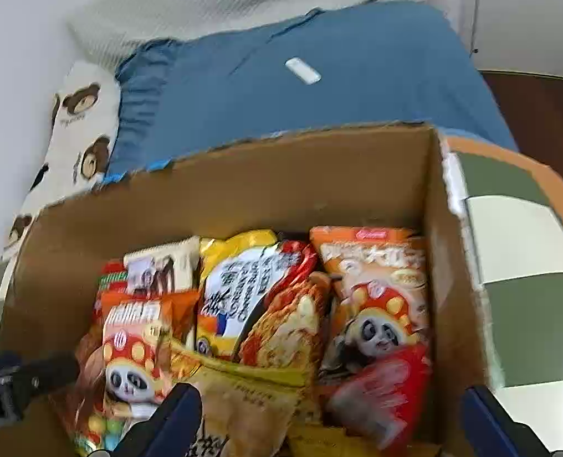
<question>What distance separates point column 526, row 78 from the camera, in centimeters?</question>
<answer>It's 128.2 cm away.</answer>
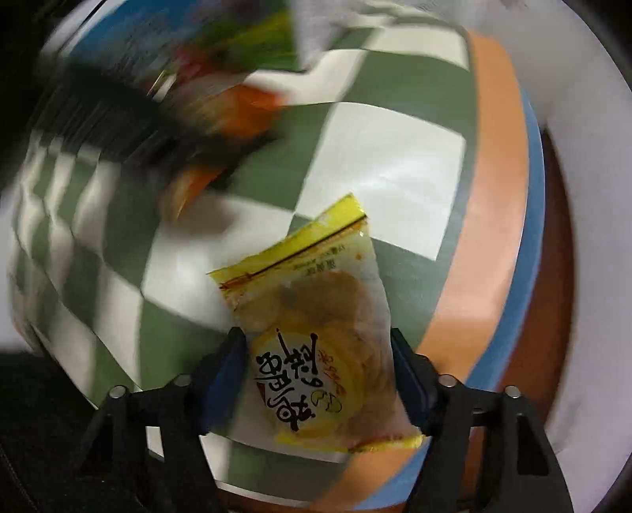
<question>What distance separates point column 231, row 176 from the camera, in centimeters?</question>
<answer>It's 12.1 cm away.</answer>
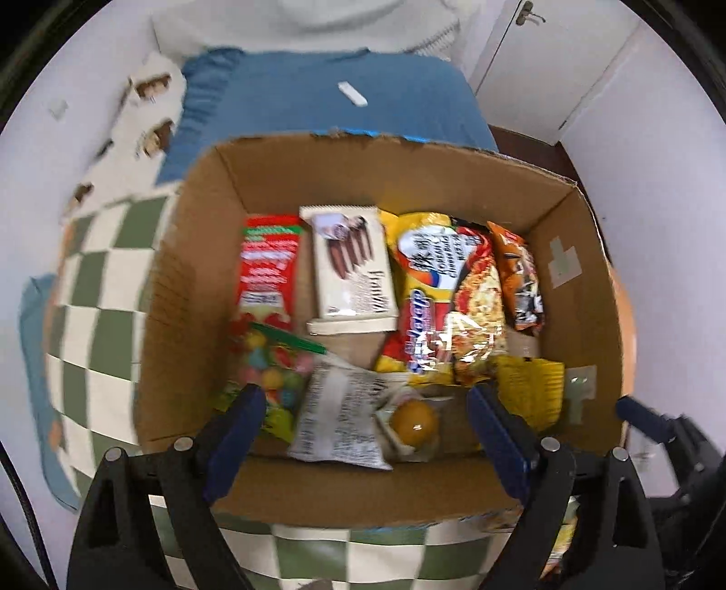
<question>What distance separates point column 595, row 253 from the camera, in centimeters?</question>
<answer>It's 17.6 cm away.</answer>
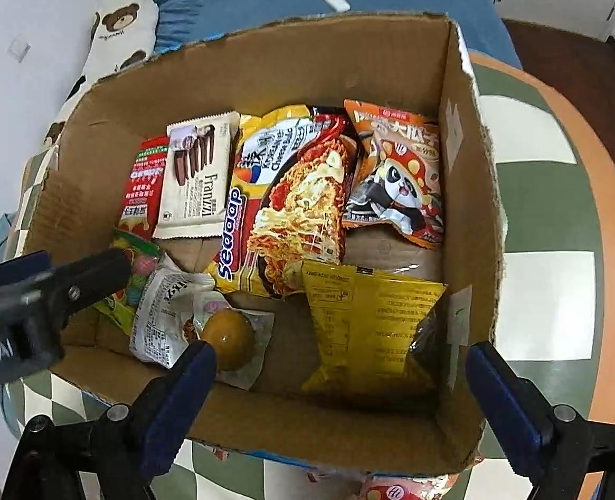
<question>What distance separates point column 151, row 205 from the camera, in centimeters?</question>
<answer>It's 28.4 cm away.</answer>
